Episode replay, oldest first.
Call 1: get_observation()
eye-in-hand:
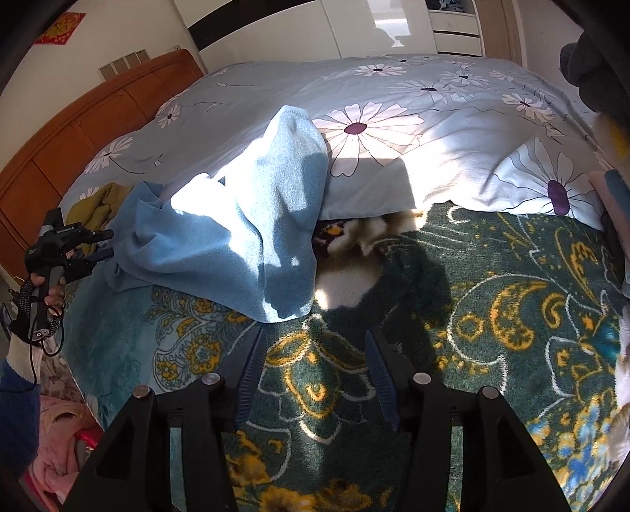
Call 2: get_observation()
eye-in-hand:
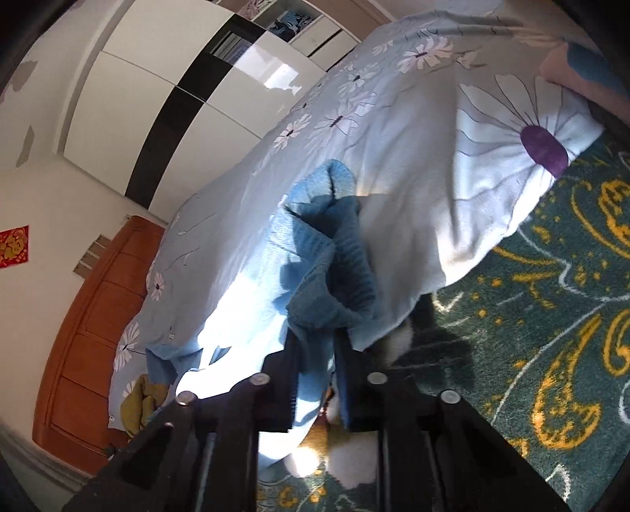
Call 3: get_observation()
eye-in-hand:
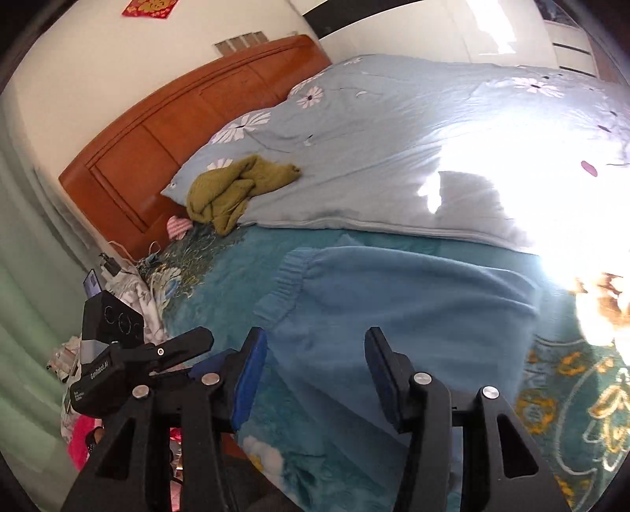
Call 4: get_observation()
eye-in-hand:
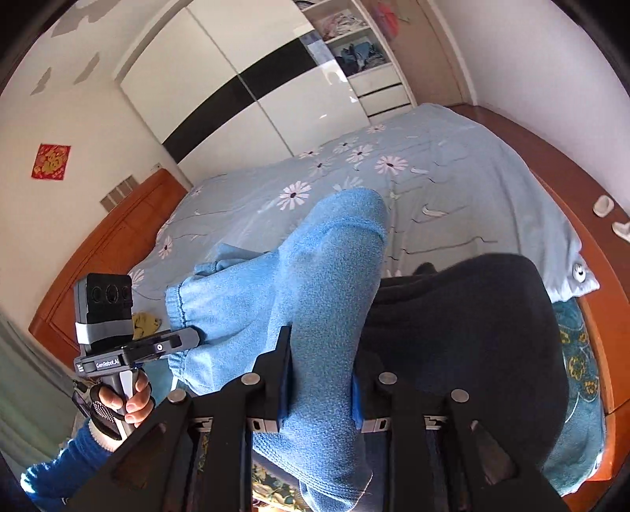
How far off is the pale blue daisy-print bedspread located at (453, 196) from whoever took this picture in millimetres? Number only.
485
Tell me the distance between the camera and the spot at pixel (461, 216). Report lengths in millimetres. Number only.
432
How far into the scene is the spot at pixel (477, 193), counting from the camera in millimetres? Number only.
439
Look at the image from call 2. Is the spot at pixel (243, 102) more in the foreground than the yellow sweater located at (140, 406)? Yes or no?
no
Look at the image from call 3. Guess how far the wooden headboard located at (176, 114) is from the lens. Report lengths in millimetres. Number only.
749
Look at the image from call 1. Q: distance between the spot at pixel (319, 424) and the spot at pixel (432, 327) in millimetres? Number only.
90
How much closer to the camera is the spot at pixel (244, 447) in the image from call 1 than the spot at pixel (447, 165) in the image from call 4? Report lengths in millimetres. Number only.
452
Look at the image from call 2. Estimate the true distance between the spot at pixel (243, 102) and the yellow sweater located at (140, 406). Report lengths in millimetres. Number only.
1779
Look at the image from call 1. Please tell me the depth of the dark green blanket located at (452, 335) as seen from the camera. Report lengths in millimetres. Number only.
125
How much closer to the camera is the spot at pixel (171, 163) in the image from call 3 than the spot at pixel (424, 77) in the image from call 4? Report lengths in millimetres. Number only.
1338
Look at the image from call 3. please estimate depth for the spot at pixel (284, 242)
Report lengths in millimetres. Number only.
404
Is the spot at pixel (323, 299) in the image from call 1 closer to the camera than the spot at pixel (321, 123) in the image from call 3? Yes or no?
yes
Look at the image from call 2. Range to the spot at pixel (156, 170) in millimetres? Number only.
1501
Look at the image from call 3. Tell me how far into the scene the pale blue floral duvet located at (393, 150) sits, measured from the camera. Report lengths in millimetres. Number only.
404
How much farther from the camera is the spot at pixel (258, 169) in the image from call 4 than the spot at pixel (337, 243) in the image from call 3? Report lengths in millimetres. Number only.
1351
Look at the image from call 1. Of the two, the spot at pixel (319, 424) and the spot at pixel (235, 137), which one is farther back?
spot at pixel (235, 137)
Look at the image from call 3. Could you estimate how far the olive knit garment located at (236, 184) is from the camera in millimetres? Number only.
624
